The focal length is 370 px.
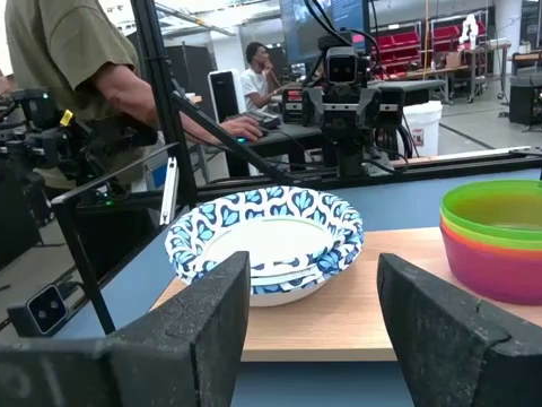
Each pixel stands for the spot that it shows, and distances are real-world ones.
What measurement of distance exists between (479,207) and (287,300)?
0.21 metres

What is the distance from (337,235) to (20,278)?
289.5 cm

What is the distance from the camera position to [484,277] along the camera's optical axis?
282 mm

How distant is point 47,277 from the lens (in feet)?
8.22

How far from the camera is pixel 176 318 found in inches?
2.61

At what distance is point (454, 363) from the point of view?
6.4 cm

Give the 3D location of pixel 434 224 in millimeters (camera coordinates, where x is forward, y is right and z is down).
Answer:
(524, 239, 31)

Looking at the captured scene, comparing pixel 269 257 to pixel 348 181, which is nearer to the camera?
pixel 269 257

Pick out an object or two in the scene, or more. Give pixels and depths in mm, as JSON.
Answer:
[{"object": "table", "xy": [311, 328], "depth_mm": 289}, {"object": "board", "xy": [339, 311], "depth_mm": 304}]

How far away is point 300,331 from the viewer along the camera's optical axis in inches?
11.29

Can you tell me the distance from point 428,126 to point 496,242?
10.642 ft

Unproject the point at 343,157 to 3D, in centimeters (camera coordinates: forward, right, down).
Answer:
(74.2, 15.0, -9.4)

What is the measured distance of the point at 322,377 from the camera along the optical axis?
0.29m

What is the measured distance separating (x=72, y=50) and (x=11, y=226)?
2776 millimetres

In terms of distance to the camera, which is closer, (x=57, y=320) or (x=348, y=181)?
(x=57, y=320)

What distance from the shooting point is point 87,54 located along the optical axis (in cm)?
76.1

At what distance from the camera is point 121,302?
465mm

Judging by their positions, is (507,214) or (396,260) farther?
(507,214)
